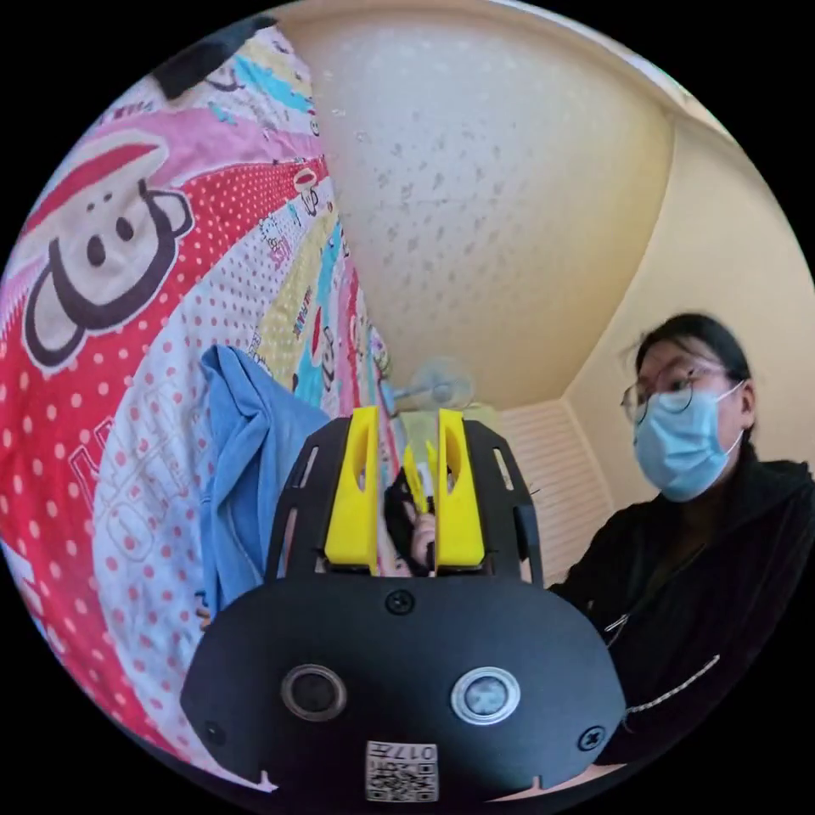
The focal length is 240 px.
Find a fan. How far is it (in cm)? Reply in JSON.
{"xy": [440, 383], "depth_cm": 153.5}
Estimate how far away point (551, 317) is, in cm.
170.2
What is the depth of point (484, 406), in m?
2.684
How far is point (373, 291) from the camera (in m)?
1.347
